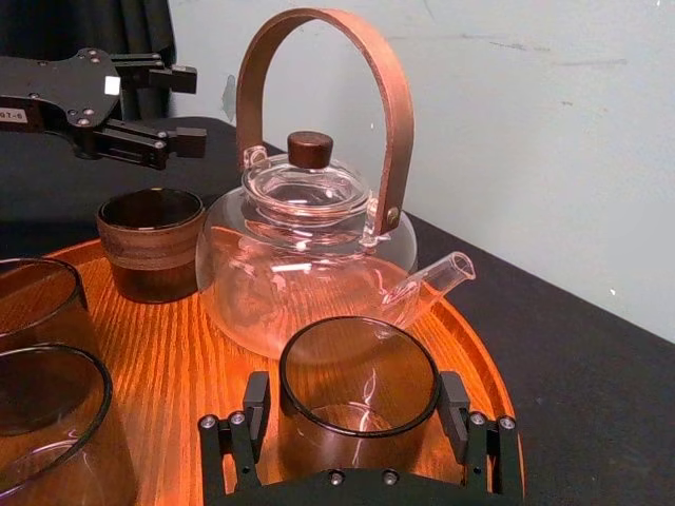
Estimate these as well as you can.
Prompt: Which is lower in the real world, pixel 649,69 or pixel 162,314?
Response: pixel 162,314

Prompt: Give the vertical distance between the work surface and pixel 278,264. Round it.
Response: approx. 7 centimetres

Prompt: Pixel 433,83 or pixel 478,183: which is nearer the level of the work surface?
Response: pixel 478,183

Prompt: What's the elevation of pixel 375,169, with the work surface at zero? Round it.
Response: approx. 3 centimetres

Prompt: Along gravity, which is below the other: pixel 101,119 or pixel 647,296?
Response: pixel 647,296

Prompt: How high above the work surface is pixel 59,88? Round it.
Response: approx. 13 centimetres

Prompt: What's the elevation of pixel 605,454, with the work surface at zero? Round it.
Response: approx. 0 centimetres

